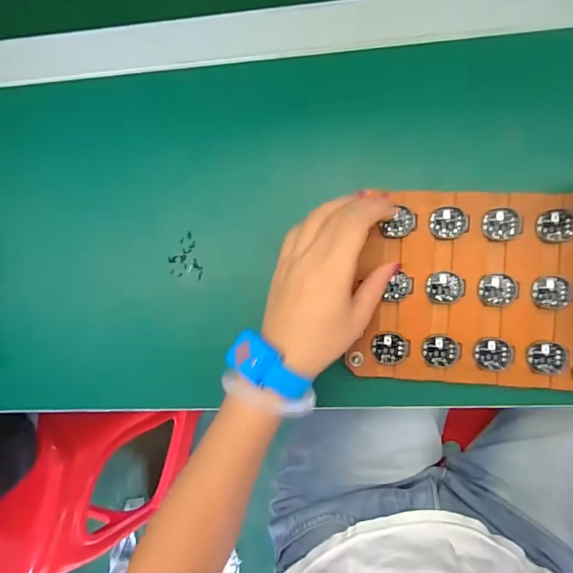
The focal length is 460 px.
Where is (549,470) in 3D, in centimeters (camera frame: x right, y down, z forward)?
(25.8, 18.1, 42.0)

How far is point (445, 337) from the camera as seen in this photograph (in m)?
0.349

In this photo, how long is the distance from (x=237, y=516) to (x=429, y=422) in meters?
0.238

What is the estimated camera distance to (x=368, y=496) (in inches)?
17.04

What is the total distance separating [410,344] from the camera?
0.357 m

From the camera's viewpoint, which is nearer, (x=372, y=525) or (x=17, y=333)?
(x=372, y=525)

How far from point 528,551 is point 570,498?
0.067m

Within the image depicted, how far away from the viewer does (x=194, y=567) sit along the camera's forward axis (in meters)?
0.297

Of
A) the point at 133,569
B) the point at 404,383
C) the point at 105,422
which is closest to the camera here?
the point at 133,569

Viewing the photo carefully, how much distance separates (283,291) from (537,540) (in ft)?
1.215

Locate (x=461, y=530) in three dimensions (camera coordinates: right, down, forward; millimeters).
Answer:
(157, 219, 387)

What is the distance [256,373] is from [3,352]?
0.361 metres

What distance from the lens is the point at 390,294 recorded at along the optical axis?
14.18 inches

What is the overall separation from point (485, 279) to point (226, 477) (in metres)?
0.241

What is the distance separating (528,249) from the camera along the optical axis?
0.339 metres

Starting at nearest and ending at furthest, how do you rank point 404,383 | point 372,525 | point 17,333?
point 404,383 → point 372,525 → point 17,333

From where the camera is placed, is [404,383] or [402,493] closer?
[404,383]

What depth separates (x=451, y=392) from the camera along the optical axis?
0.359 meters

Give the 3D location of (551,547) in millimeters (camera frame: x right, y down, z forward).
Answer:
(264, 260, 421)

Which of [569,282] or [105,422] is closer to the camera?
[569,282]

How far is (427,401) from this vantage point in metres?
0.366

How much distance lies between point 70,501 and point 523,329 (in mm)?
734

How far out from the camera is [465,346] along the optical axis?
0.347m
